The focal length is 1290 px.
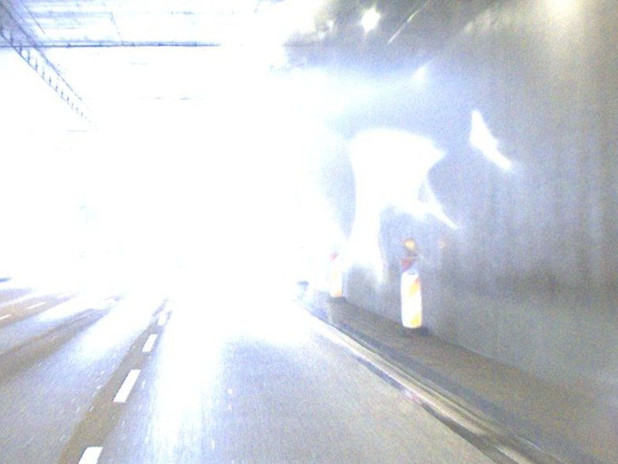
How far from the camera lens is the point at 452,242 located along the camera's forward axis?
63.0 feet

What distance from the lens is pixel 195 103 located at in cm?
3596

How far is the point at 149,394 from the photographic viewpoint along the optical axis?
1259 cm

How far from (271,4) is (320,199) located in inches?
745

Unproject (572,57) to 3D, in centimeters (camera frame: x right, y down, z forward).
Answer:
(256, -162, 1276)

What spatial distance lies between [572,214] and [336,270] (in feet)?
62.6

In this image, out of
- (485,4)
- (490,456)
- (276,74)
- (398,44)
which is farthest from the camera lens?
(276,74)

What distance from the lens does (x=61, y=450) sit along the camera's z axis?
944 cm

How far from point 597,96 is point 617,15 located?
0.83 meters

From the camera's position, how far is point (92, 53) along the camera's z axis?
25.9 metres

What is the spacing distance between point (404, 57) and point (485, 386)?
1102 centimetres

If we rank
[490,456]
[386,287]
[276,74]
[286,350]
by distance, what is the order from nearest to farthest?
1. [490,456]
2. [286,350]
3. [386,287]
4. [276,74]

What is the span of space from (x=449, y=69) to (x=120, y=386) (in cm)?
761

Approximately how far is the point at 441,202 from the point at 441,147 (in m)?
0.84

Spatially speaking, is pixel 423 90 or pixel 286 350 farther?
pixel 423 90

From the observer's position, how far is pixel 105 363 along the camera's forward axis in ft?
51.8

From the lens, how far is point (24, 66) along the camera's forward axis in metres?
27.5

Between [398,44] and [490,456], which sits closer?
[490,456]

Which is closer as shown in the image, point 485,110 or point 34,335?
point 485,110

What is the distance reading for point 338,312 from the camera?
25656 mm

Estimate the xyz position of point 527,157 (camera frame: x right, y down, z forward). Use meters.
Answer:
(2.42, -0.79, 14.51)

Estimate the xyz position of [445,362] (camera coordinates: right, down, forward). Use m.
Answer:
(1.53, 1.41, 14.65)

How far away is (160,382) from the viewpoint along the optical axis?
45.4 feet
